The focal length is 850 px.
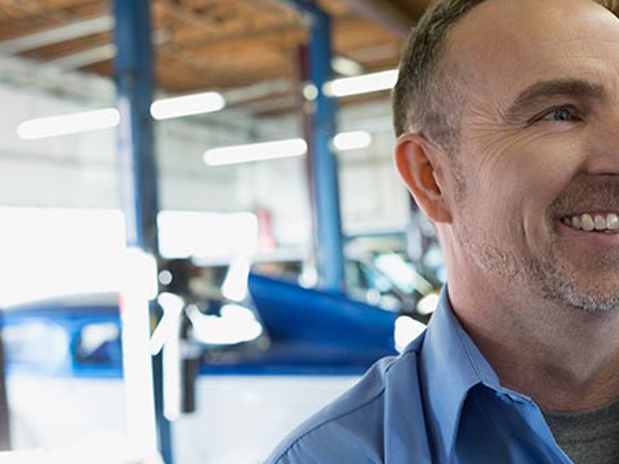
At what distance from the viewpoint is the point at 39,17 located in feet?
38.5

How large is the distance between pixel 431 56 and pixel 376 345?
10.8 ft

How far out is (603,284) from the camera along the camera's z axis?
1271mm

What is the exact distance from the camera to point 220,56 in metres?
14.2

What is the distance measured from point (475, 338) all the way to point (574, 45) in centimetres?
51

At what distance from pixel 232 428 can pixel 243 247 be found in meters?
13.5

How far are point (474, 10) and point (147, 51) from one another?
3.57 m

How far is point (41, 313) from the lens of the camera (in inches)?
217

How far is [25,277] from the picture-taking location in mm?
13531

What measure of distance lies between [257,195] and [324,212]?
10.6 m

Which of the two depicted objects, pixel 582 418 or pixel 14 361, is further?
pixel 14 361

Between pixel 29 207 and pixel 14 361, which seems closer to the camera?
pixel 14 361

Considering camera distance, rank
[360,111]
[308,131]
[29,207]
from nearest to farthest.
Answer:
1. [308,131]
2. [29,207]
3. [360,111]

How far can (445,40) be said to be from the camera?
4.81ft

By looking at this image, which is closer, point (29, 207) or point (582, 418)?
point (582, 418)

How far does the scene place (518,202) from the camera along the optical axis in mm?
1299

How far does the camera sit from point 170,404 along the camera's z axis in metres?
4.37

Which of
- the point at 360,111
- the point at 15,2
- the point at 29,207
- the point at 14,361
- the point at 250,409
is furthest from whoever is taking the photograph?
the point at 360,111

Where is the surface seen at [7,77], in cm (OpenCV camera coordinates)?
(-456, -234, 1303)

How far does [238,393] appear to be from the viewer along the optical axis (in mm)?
4645

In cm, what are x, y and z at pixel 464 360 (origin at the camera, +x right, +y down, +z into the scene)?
(24, 20, 133)

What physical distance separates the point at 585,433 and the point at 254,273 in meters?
3.81

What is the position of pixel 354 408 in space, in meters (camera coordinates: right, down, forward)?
(0.07, 0.28, 1.35)
